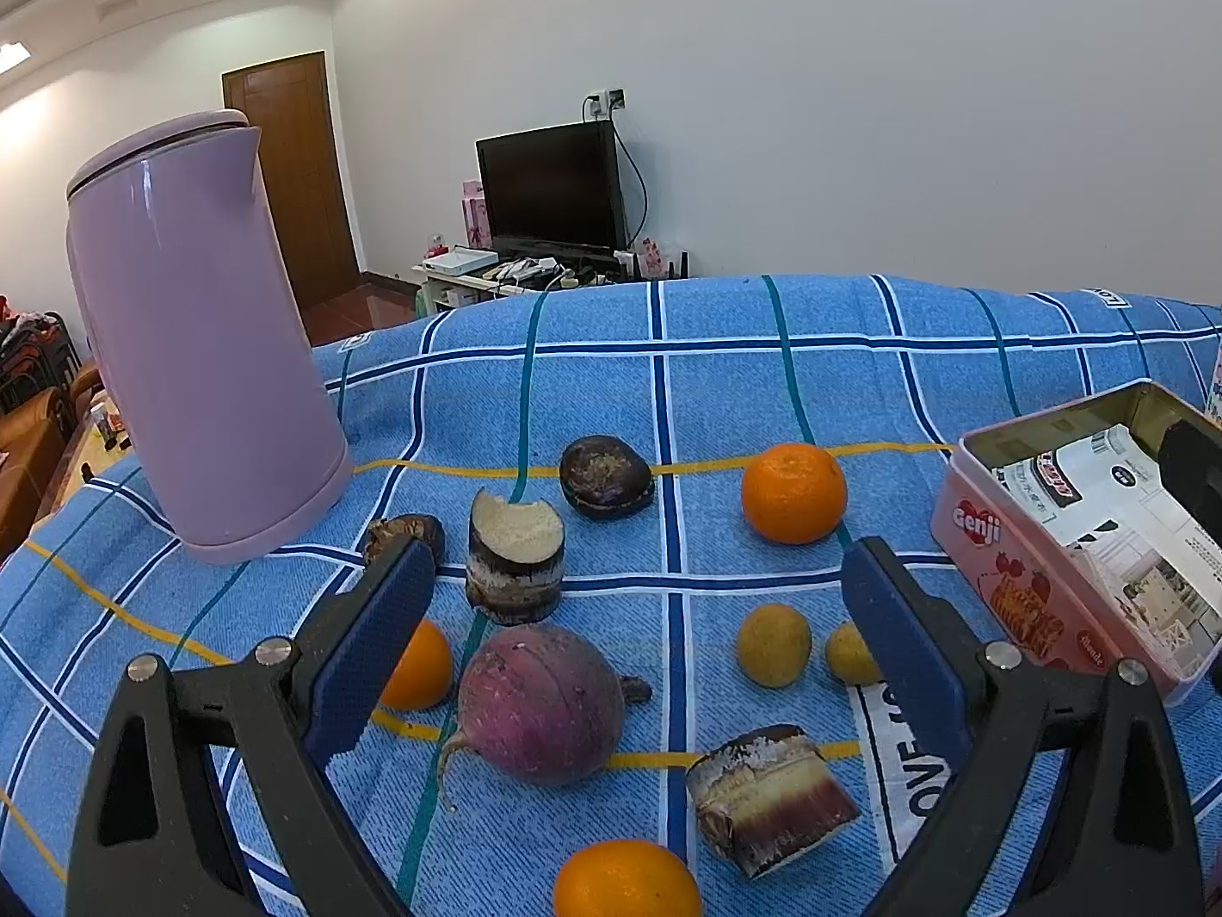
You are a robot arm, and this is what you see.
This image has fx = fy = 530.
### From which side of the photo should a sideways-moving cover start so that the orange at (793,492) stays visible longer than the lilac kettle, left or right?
Left

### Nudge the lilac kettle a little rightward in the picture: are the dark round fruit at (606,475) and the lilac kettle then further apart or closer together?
Closer together

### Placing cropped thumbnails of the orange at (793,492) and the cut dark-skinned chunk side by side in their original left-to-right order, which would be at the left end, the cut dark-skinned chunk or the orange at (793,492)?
The cut dark-skinned chunk

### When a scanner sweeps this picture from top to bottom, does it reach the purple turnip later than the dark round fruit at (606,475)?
Yes

